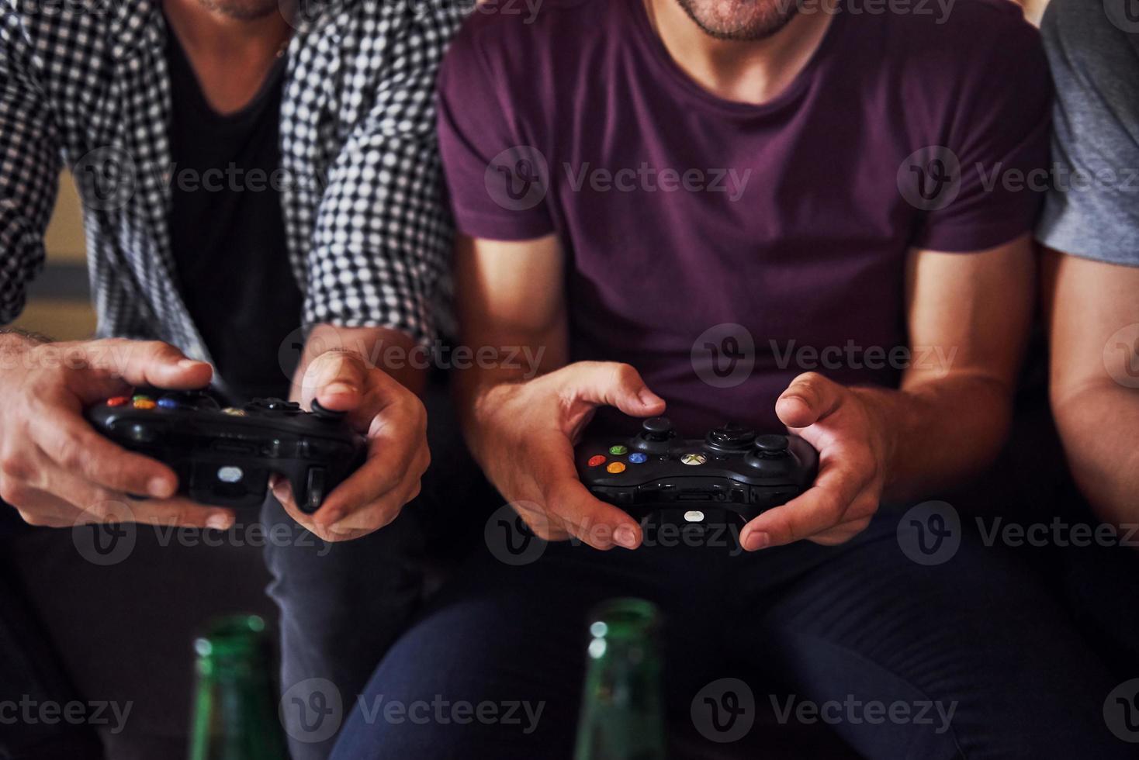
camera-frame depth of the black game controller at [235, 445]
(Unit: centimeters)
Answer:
approx. 77.8 centimeters
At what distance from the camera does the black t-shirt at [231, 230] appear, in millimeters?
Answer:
approx. 1134 millimeters
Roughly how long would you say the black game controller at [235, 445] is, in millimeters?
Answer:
approx. 140 millimeters
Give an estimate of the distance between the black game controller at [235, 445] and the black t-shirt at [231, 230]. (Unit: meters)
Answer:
approx. 0.392 meters
